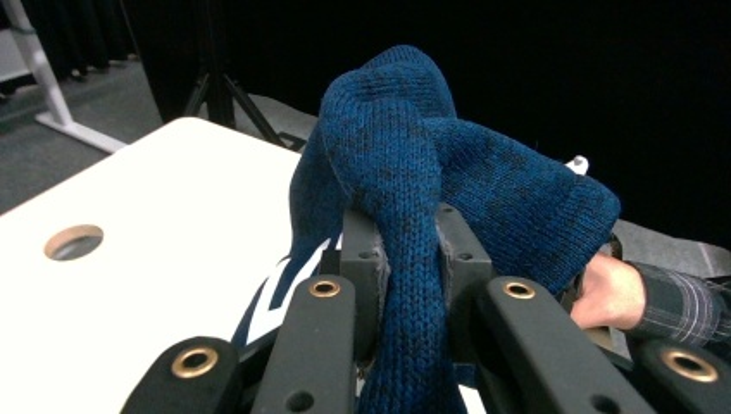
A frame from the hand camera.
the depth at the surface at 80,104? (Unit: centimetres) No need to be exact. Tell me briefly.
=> Close to 173 cm.
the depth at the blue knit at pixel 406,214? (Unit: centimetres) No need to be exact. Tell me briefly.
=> Close to 9 cm.
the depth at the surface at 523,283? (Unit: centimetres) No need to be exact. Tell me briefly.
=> Close to 8 cm.
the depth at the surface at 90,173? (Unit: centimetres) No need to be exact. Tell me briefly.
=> Close to 44 cm.
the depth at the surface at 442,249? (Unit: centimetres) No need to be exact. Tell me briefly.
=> Close to 9 cm.
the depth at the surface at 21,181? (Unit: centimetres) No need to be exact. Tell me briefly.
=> Close to 132 cm.
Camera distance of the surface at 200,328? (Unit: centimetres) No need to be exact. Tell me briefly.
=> It's 32 cm away.
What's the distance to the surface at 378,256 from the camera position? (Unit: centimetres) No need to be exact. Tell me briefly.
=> Looks like 8 cm.
